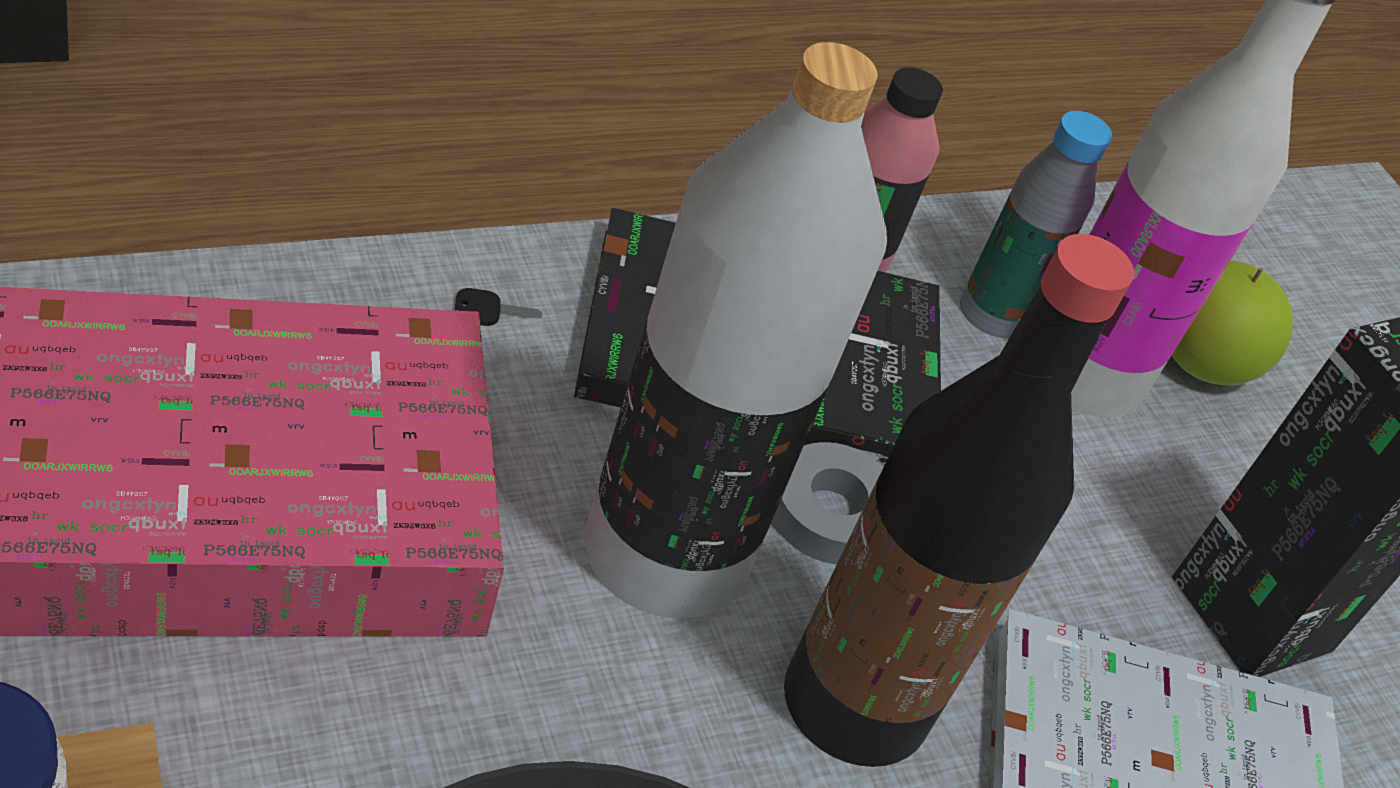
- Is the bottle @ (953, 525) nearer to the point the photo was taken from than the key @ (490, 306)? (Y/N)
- Y
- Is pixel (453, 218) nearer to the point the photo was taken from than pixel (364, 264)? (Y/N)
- N
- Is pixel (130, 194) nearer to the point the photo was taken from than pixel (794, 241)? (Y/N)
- N
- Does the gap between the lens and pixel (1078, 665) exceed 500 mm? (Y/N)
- Y
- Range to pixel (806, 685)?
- The camera is 817 mm from pixel (806, 685).
